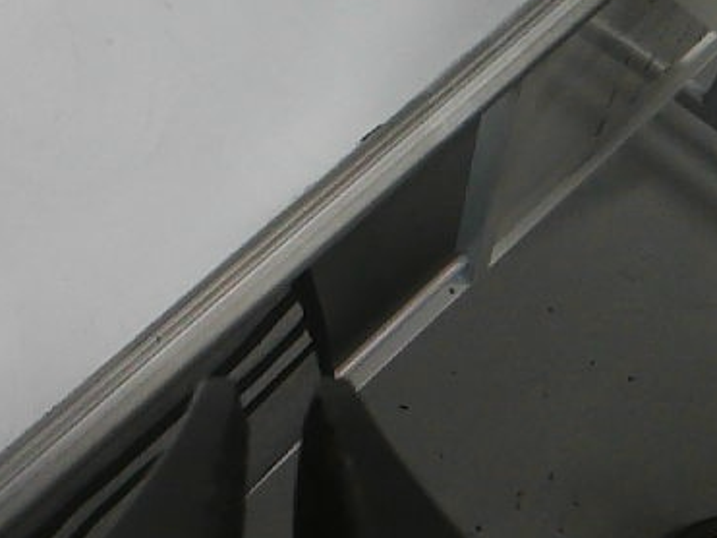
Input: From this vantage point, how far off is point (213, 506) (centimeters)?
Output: 8.4 cm
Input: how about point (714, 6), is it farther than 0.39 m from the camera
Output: yep
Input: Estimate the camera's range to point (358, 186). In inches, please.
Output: 11.9 in
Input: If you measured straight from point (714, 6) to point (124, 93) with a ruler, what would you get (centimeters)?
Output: 35.7 cm
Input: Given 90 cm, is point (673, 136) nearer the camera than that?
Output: nope
